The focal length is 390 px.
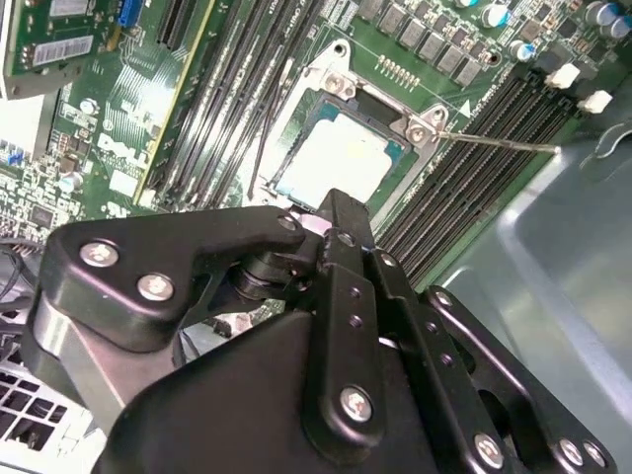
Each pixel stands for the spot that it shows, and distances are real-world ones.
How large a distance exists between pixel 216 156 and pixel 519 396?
16.7 centimetres

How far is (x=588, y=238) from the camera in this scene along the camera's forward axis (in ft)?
0.543

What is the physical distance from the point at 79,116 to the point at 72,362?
0.548 feet

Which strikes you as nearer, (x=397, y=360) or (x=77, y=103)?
(x=397, y=360)

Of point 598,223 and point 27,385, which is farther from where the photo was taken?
point 27,385

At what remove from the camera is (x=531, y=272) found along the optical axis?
0.182 metres

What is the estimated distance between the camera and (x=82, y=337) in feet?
0.221

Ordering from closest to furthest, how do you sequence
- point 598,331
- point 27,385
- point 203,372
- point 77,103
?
point 203,372 → point 598,331 → point 77,103 → point 27,385

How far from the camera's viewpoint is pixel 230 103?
0.615ft

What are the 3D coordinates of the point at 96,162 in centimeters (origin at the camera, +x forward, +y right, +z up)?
(20.7, -11.6, 3.8)

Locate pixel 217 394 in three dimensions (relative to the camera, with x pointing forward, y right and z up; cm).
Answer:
(6.2, -1.6, -2.6)

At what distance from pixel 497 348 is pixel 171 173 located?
6.71 inches

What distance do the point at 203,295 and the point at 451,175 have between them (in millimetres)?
152

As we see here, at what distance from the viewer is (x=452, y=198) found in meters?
0.210

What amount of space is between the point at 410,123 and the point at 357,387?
0.486ft

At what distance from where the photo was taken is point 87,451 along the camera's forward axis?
204 mm

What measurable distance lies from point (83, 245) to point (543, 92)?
0.607 feet

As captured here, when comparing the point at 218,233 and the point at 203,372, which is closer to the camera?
the point at 203,372

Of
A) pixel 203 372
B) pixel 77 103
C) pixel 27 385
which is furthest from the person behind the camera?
pixel 27 385

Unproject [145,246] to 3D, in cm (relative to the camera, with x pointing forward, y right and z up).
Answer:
(7.9, -3.4, -0.3)

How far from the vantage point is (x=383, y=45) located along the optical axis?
0.174 m

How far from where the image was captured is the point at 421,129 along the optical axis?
0.614 ft

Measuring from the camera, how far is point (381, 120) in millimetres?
191
